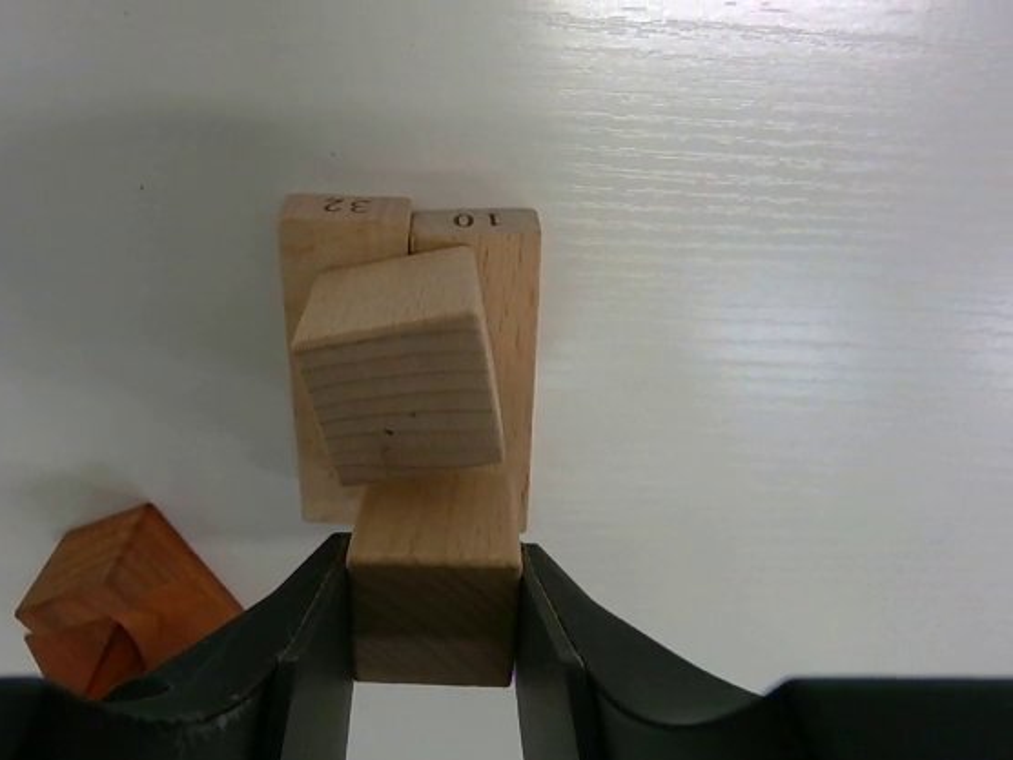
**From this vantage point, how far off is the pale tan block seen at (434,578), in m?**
0.122

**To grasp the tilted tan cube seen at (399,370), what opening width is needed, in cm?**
3.2

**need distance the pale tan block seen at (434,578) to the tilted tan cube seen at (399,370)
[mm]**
36

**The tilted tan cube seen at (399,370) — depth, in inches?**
4.6

